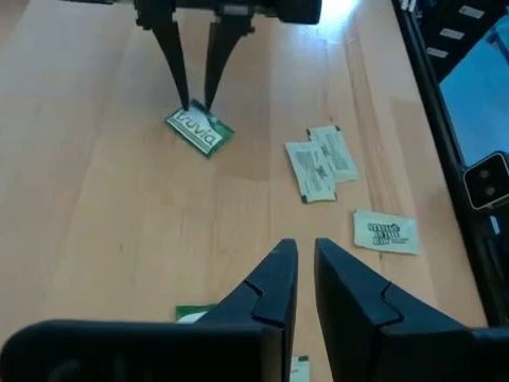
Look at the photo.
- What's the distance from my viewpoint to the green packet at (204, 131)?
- 29.9 cm
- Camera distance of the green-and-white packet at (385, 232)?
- 29.6 cm
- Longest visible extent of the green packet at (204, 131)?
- 5.1 cm
